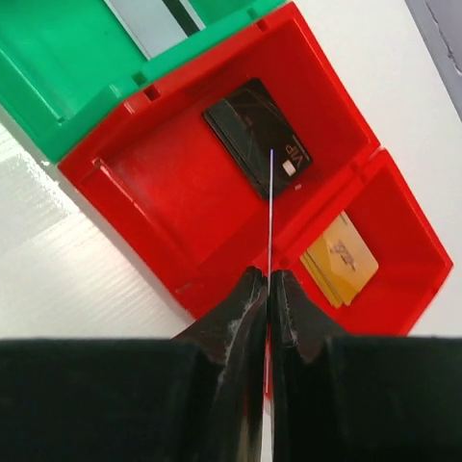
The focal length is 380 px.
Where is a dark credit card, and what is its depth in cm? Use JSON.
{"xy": [248, 120], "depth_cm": 30.5}
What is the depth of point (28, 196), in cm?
23.8
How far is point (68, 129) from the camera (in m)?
0.210
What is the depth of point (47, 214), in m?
0.243
